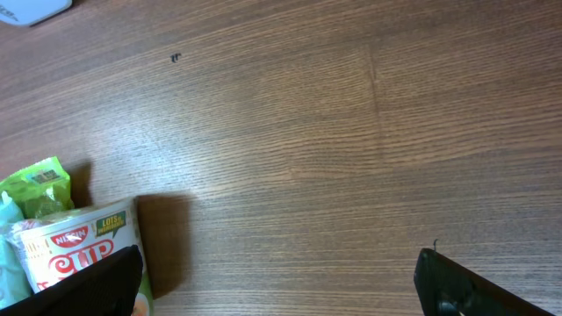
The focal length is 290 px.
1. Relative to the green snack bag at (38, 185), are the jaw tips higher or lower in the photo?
Lower
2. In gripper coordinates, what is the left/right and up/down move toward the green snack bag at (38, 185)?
Left by 23.5 cm / down by 6.8 cm
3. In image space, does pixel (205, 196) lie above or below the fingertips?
Above
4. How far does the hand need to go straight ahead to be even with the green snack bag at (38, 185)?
Approx. 16.4 cm
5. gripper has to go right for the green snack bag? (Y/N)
N
